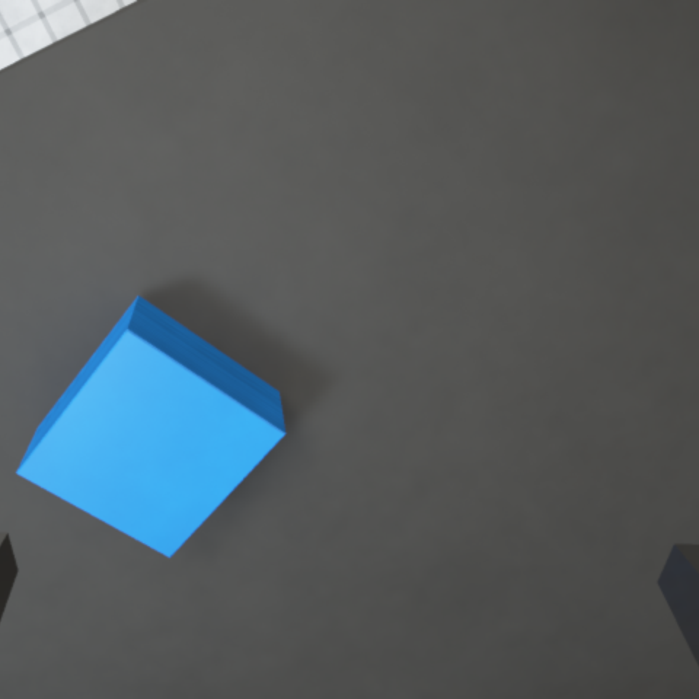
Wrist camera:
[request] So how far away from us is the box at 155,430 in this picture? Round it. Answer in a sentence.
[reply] That's 33cm.
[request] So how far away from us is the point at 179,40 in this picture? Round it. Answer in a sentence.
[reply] That's 29cm.
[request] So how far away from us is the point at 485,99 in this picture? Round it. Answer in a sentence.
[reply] That's 31cm.
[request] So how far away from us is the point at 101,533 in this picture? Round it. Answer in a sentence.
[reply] That's 41cm.
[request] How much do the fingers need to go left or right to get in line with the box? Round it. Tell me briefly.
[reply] Roughly 7cm left.
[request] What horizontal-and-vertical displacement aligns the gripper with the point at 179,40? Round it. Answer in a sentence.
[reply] Move 6cm left and 5cm up to align with the point at 179,40.
